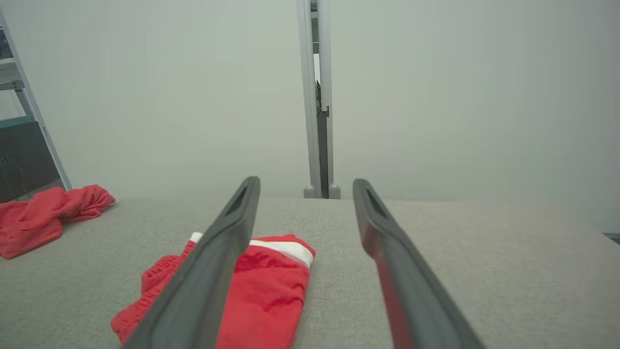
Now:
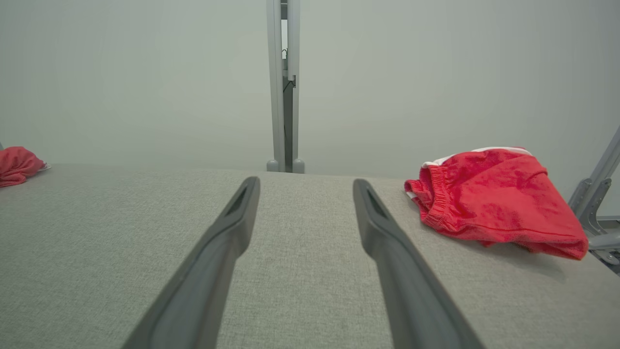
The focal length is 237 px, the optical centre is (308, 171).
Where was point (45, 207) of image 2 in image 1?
[122, 238]
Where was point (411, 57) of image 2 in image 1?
[441, 79]
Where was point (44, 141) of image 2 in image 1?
[106, 177]
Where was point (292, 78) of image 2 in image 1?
[326, 109]
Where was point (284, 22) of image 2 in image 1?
[316, 56]
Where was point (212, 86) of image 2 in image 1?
[253, 120]
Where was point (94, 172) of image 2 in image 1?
[158, 205]
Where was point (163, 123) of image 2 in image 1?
[210, 157]
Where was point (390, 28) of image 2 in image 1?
[418, 55]
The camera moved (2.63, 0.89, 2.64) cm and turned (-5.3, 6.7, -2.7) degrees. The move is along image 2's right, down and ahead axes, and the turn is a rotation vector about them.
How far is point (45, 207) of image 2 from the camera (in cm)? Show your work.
In image 1: (122, 238)
Lens distortion: too large to triangulate
Depth by eye ≈ 32.0 cm
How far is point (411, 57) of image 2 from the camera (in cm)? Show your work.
In image 1: (441, 79)
Lens distortion: small
Without the rotation = (441, 79) rotated by (5.3, -6.7, 2.7) degrees = (415, 65)
Shift in y = 65 - 57 = 8 px, too small to triangulate
Depth by eye ≈ 62.4 cm
